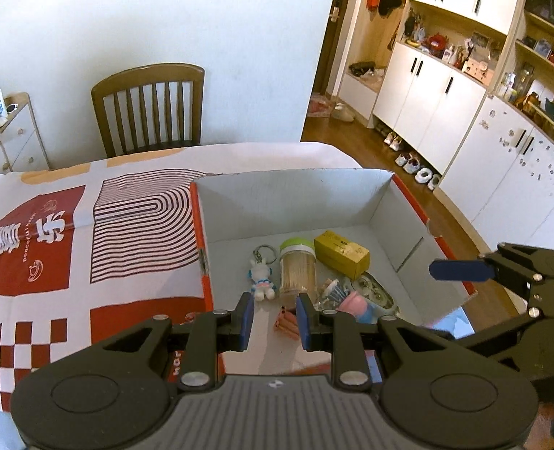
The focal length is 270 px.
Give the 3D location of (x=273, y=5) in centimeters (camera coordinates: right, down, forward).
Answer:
(-1.3, -88.9, 82.9)

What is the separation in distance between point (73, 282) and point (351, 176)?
1.326ft

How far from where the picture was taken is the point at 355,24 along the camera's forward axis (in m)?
2.19

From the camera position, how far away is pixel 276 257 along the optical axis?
36.3cm

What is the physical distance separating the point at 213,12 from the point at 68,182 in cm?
84.2

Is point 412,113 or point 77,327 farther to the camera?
point 412,113

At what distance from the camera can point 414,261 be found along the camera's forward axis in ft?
1.11

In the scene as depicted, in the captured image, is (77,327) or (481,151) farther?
(481,151)

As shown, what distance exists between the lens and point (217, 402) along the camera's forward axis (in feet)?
0.17

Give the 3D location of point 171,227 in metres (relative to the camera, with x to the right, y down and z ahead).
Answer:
(-0.150, 0.003, 0.365)

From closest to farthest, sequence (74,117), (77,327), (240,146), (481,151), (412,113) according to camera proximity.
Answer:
(77,327)
(240,146)
(74,117)
(481,151)
(412,113)

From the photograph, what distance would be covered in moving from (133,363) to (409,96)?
2485 millimetres

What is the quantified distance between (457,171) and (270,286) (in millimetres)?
1978

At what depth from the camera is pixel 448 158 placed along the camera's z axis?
5.652 ft

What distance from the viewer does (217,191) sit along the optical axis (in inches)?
12.10

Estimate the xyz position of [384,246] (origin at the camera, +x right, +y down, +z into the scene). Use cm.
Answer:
(16.9, 3.4, 40.3)

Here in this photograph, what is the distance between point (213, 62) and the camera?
0.95 m

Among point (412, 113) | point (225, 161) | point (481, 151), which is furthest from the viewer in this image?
point (412, 113)

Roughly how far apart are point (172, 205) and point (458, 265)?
1.216 feet

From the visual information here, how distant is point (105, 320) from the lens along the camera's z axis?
25.6 centimetres

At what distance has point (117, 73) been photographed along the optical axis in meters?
0.76

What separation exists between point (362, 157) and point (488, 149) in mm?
1067

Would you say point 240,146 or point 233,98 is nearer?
point 240,146
